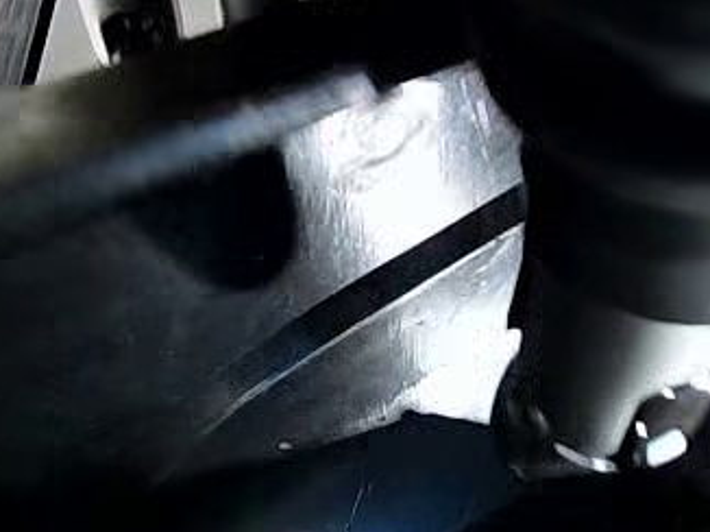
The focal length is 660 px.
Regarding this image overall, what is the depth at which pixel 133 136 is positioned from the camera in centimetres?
7.5

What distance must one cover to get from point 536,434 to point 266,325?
0.152 feet

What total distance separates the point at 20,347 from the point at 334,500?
67mm

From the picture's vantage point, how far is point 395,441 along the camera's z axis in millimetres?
129

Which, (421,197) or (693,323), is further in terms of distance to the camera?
(421,197)

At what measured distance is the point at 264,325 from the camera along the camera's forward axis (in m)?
0.100

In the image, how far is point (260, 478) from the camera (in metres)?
0.111

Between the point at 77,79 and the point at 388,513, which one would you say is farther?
the point at 388,513

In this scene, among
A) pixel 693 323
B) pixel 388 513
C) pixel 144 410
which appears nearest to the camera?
pixel 693 323

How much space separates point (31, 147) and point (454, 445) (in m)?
0.103

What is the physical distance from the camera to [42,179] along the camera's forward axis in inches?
2.78

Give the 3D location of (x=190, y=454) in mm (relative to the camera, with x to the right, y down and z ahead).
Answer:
(-25, 29, 101)

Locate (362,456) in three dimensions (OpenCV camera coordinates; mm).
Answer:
(2, 36, 125)

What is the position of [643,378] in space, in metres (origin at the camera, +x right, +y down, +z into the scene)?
(0.035, 0.013, 0.079)

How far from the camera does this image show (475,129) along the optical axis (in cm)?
10.6

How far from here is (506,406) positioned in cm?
12.5

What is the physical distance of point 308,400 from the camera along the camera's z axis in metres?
0.111

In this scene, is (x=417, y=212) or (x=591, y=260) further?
(x=417, y=212)

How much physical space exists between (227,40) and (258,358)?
0.154 ft

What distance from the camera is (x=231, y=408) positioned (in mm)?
103

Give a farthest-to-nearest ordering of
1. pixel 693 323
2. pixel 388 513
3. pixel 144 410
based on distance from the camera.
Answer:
1. pixel 388 513
2. pixel 144 410
3. pixel 693 323
